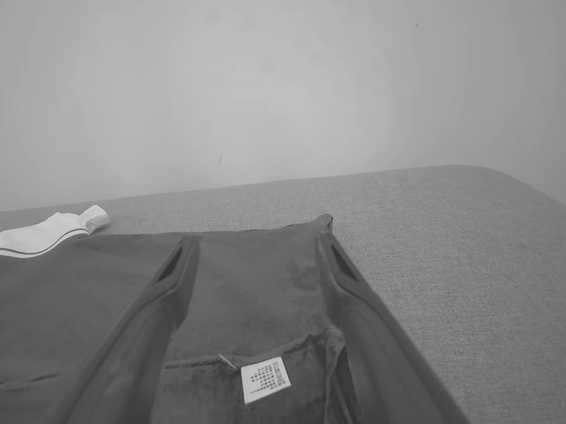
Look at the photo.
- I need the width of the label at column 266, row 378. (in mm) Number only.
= 27
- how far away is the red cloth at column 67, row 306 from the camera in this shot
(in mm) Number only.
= 239
